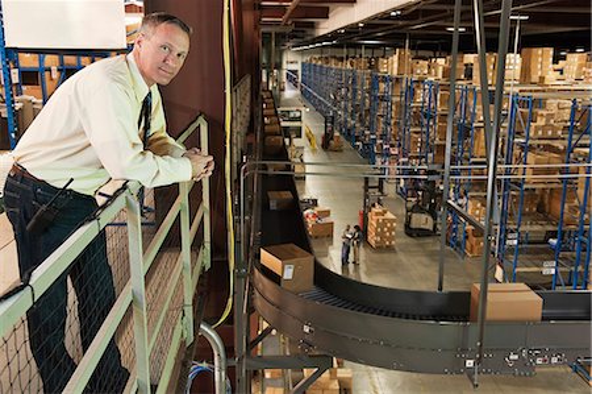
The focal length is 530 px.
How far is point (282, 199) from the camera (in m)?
7.289
